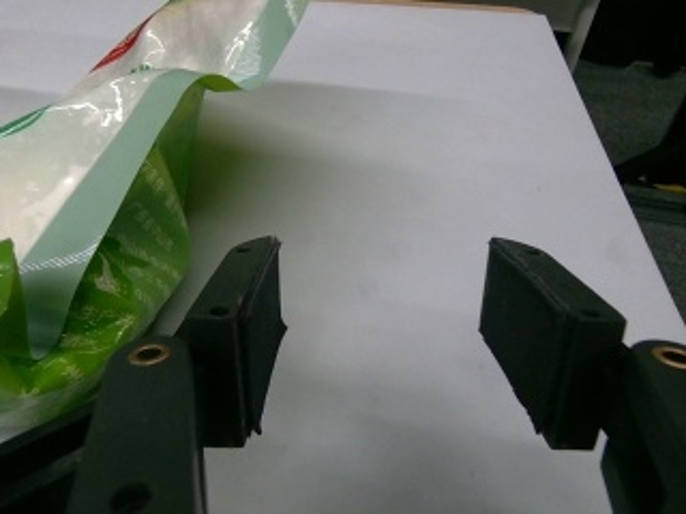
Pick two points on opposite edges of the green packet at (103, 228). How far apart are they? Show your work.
Real span: about 5.0 cm
Opposite edges: (29, 114), (157, 311)
Span in pixels = sqrt((157 - 29)^2 + (311 - 114)^2) = 235 px
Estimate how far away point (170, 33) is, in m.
0.147
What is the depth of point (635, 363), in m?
0.066
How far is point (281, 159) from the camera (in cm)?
20.9
